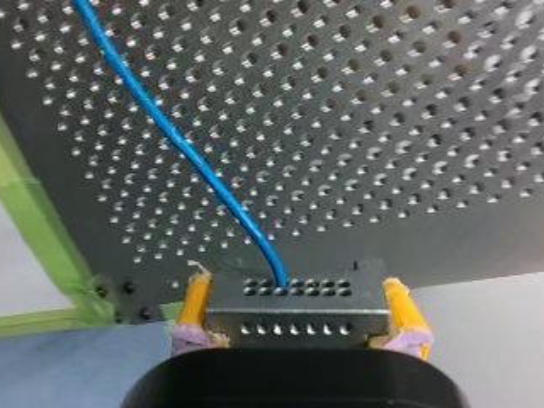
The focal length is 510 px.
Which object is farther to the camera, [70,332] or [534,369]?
[70,332]

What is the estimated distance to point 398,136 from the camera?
333 mm

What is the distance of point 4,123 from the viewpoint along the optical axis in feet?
1.269

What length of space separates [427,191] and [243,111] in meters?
0.136

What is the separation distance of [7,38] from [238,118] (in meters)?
0.162

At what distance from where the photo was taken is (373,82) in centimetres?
32.0

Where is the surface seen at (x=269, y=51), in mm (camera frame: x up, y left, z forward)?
(95, 1, 322)

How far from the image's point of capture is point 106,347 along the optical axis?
603mm

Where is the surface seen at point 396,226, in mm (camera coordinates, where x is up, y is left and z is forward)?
(-17, -90, 367)

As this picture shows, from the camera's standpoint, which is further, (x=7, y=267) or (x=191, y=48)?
(x=7, y=267)

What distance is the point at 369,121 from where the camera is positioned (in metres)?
0.337

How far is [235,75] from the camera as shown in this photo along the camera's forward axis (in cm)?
33.4

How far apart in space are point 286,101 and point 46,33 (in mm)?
163

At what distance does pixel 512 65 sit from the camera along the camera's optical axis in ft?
0.979

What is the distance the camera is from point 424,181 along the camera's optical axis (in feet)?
1.134

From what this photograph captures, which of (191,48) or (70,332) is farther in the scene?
(70,332)

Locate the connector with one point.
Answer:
(294, 322)

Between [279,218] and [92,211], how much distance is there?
15.1 cm
